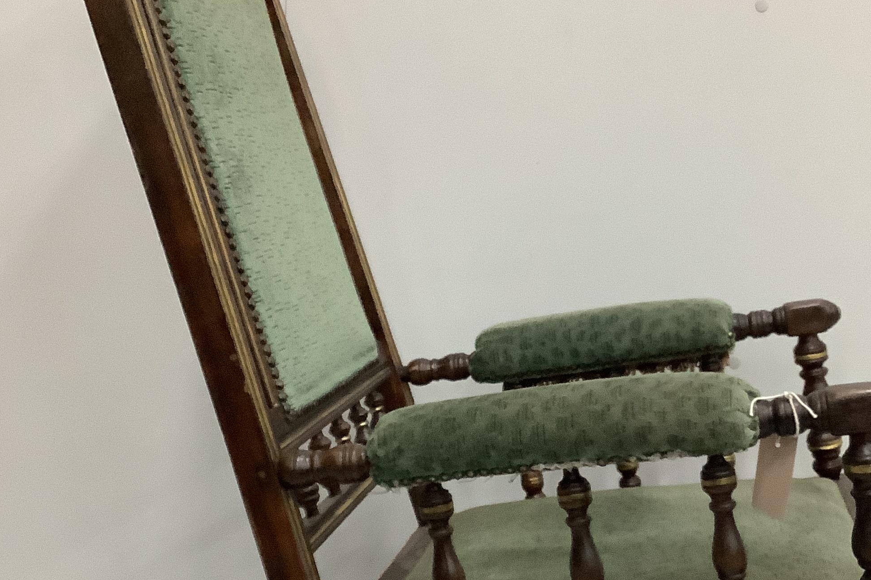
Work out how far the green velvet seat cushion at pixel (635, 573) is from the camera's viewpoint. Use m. 1.097 m
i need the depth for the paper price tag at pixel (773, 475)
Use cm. 96.8 cm
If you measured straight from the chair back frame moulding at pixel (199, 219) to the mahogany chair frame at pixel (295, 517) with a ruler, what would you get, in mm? 249 mm
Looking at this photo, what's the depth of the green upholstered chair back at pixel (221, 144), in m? 1.082 m
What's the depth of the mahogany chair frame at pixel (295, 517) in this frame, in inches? 41.7 in
